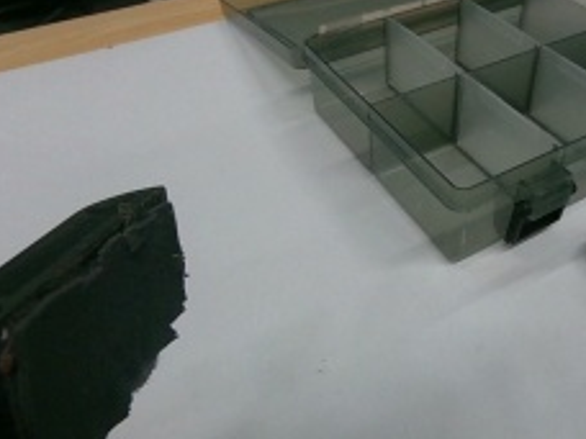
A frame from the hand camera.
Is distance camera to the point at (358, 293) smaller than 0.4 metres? Yep.
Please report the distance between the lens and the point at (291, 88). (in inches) 12.5 inches or so.
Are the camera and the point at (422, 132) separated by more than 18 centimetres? Yep.
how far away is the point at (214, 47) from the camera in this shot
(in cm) About 35.8 centimetres from the camera.
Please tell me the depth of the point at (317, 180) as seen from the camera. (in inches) Roughly 10.3 inches from the viewpoint.
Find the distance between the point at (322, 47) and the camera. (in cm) Looks like 28.1 centimetres.
